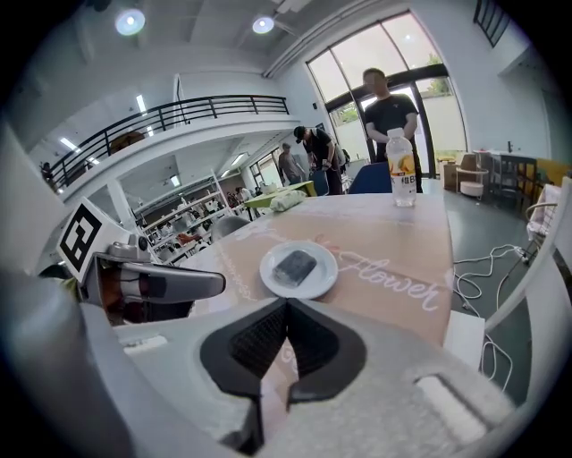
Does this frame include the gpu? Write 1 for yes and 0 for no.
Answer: 0
Which would the camera see as farther away: the point at (380, 229) or the plate seen at (322, 280)?
Answer: point at (380, 229)
